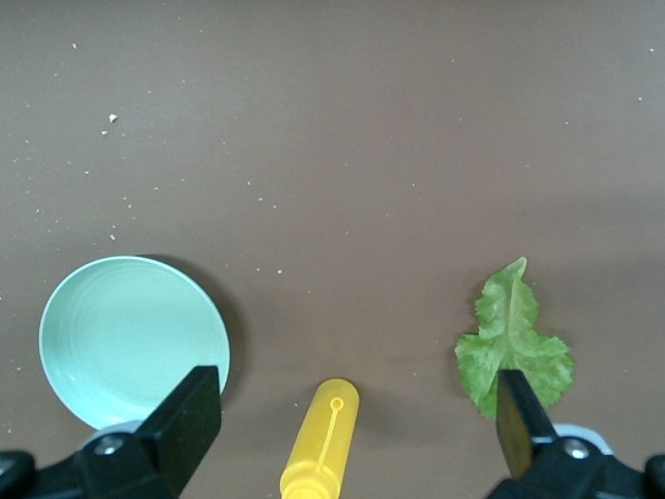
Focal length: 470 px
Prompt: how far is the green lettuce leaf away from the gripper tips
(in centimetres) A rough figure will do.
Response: 35

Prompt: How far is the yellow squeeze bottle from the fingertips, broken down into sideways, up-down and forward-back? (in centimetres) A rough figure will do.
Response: 5 to the left; 17 down; 18 forward

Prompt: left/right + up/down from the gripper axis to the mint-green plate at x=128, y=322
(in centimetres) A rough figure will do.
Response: 27 to the left; 10 down

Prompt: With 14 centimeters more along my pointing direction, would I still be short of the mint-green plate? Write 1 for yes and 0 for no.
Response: 1

